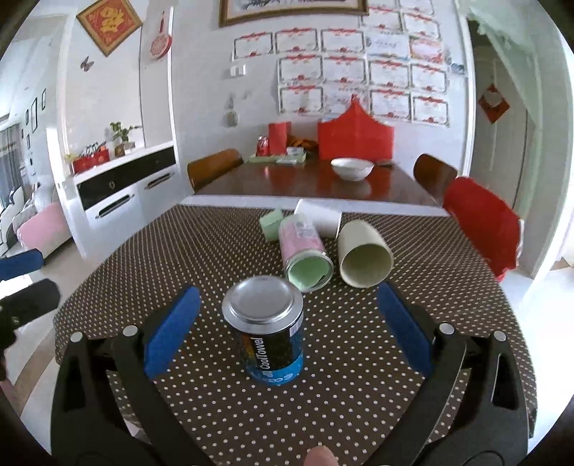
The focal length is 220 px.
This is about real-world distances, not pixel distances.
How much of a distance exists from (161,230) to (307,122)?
3.592 ft

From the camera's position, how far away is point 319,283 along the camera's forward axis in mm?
317

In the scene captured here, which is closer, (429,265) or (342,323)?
(342,323)

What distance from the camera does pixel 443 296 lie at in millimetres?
270

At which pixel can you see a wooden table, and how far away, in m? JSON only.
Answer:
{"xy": [305, 186], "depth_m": 0.743}

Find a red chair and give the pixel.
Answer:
(481,226)

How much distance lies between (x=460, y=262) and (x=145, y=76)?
7.116 feet

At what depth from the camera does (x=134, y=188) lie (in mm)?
1136

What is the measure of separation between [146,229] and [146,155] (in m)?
1.022

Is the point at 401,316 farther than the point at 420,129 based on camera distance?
No

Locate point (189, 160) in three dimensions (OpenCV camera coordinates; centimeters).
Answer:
(-76.3, -47.7, 154.5)

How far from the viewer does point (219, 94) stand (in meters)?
1.274

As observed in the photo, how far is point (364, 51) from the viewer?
0.981 meters

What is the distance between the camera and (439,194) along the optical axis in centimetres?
77.8

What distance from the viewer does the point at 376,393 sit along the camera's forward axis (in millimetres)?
166

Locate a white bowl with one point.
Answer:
[352, 167]

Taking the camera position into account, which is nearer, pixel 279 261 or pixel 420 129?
pixel 279 261

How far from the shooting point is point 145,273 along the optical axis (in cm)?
35.2

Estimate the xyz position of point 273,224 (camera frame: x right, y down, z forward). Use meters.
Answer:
(-0.027, 0.005, 0.415)

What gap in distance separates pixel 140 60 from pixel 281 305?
2.126 meters
